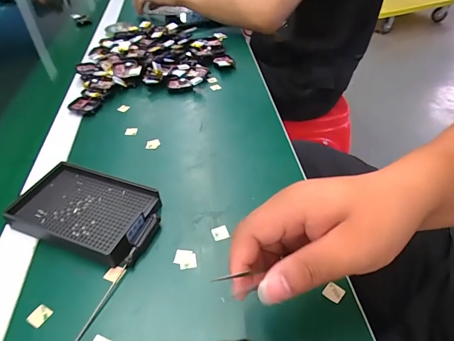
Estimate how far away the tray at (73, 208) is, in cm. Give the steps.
Edge pixels: (28, 190), (153, 238)
Real size ≈ 14.4 cm
Size in pixels = √((153 - 28)² + (238 - 190)²) = 134 px
Focal length ≈ 340 px
Distance from the camera = focal length × real size / size in pixels = 340 × 14.4 / 134 = 36.5 cm
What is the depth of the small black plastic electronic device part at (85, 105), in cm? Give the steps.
Edge pixels: (69, 104), (99, 108)
Real size ≈ 4.9 cm
Size in pixels = √((99 - 69)² + (108 - 104)²) = 30 px
Distance from the camera = focal length × real size / size in pixels = 340 × 4.9 / 30 = 55.5 cm
